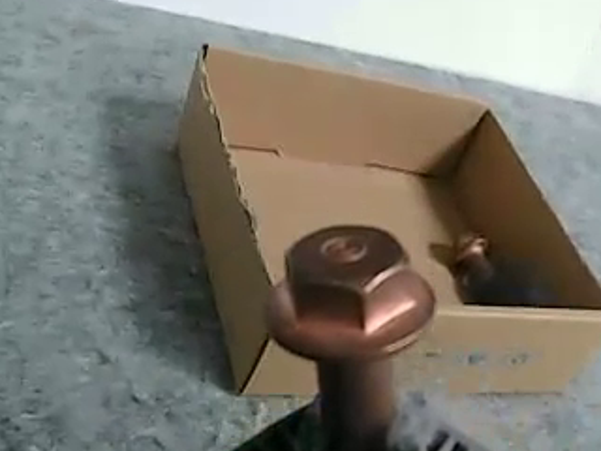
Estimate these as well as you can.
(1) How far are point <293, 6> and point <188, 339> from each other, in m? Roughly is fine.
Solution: It's about 0.26m.
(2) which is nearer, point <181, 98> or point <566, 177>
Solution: Point <181, 98> is closest.
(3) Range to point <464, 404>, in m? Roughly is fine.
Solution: Estimated at 0.34m.
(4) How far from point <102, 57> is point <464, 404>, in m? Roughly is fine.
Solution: About 0.25m apart.
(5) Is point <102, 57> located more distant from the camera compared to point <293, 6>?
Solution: No
